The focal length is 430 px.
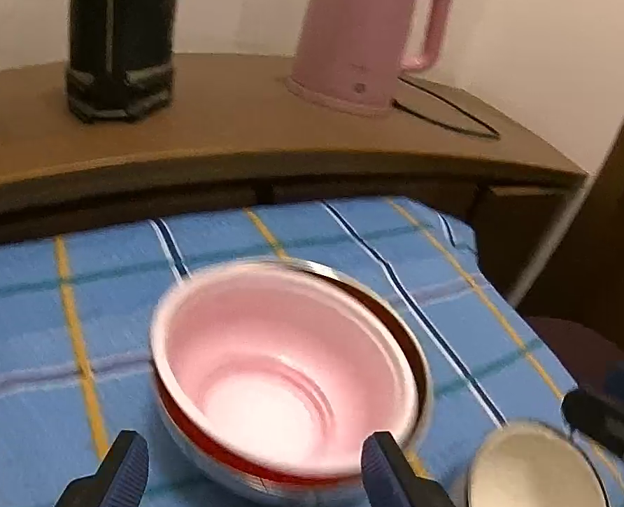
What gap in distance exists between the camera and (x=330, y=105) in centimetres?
52.2

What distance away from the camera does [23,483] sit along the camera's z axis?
150mm

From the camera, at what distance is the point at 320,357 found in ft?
0.746

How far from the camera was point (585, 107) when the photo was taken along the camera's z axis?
0.722 meters

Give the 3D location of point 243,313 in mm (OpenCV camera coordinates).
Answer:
(-35, 31, 218)

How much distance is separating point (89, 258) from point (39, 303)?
55 mm

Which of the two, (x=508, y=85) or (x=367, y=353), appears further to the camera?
(x=508, y=85)

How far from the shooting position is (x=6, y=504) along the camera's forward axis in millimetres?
138

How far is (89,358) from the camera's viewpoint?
21.8 cm

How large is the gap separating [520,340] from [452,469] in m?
0.156

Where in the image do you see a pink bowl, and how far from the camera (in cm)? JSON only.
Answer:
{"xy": [283, 385], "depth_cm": 22.4}

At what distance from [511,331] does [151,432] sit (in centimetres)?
29.5

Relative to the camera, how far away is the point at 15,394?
0.184 meters

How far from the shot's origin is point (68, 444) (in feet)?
0.573

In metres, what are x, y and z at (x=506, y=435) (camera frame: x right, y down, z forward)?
(0.107, 0.091, 0.197)

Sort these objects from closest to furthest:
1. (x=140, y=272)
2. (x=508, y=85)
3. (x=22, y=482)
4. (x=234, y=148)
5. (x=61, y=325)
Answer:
(x=22, y=482)
(x=61, y=325)
(x=140, y=272)
(x=234, y=148)
(x=508, y=85)

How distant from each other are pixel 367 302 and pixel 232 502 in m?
0.124

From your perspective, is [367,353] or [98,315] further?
[98,315]

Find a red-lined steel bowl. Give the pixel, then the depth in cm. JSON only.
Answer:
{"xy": [269, 480], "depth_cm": 13.5}
